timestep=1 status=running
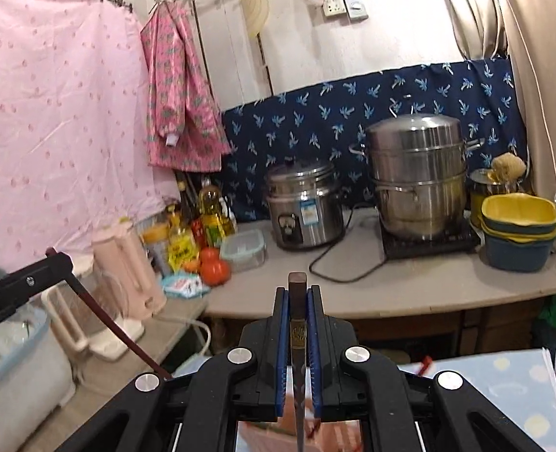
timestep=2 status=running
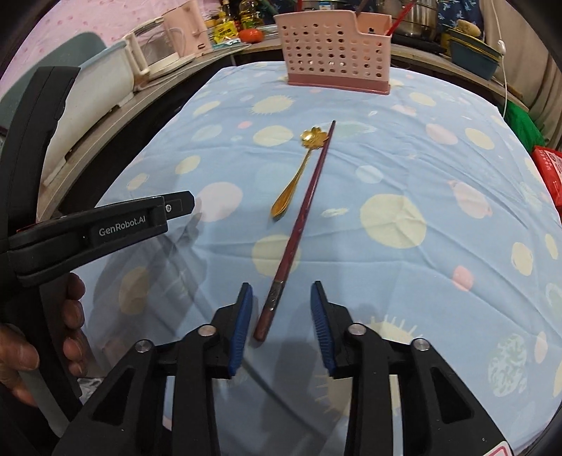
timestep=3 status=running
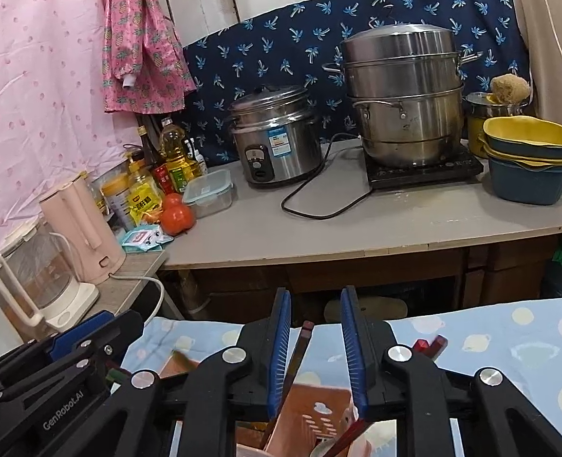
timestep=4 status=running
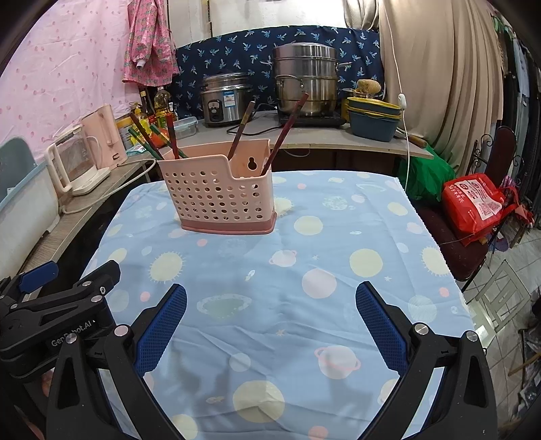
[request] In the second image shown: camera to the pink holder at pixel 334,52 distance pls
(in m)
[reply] 0.242
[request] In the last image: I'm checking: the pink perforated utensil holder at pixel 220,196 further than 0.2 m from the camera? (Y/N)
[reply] Y.
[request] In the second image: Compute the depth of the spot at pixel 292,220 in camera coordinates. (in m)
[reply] 0.165
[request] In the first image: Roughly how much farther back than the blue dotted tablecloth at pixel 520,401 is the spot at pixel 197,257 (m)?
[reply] 0.696
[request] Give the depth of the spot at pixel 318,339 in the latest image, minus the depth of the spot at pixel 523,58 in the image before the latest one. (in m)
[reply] -0.360
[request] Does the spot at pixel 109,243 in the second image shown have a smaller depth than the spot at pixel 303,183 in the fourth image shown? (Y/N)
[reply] Y.
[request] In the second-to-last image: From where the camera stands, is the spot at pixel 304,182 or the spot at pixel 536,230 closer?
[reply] spot at pixel 536,230
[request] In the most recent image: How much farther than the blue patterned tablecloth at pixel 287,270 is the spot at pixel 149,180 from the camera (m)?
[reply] 0.429
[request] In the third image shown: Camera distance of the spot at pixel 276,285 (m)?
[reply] 0.791
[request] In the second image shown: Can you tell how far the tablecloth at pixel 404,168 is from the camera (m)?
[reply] 0.174
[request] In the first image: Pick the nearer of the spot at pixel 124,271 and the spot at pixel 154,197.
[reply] spot at pixel 124,271
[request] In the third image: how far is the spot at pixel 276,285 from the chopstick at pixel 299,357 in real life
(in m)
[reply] 0.607
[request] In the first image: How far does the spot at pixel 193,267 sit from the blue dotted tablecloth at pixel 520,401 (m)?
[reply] 0.932
